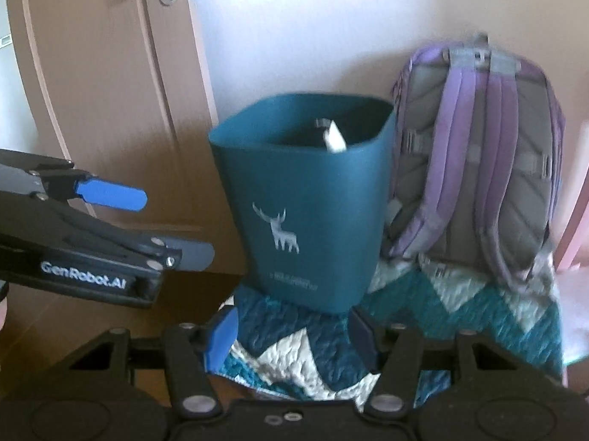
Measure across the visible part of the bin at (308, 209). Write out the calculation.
Physical span ≈ 33.6 cm
Edges: (287, 301), (305, 93)
Apparent span = √((305 - 287)² + (301 - 93)²) = 209 px
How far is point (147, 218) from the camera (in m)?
1.001
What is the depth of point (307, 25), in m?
0.578
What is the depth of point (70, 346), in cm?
89.9
